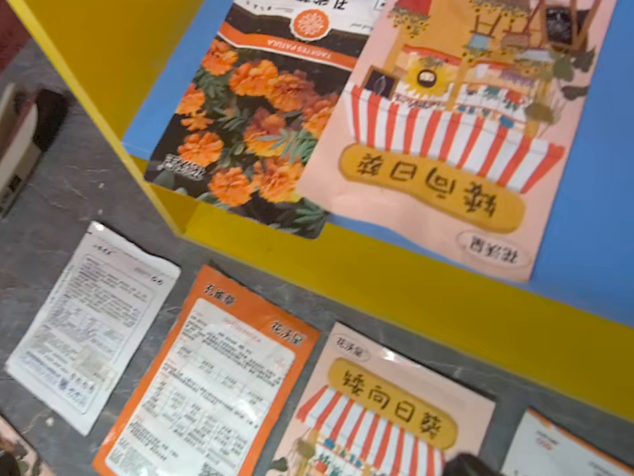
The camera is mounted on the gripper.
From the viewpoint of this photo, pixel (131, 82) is 0.258 meters away.
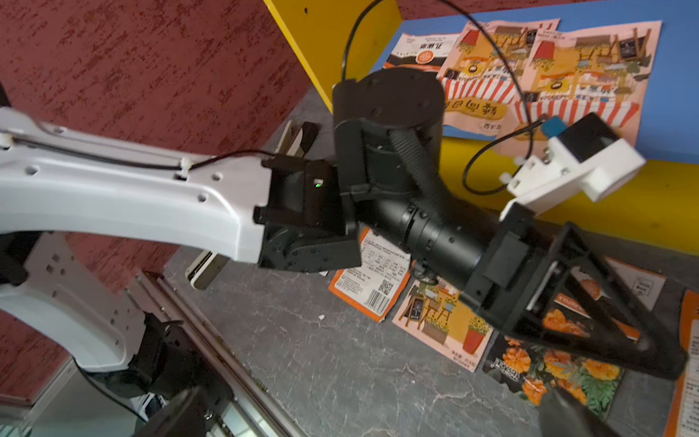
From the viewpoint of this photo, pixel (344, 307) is 0.502 meters away.
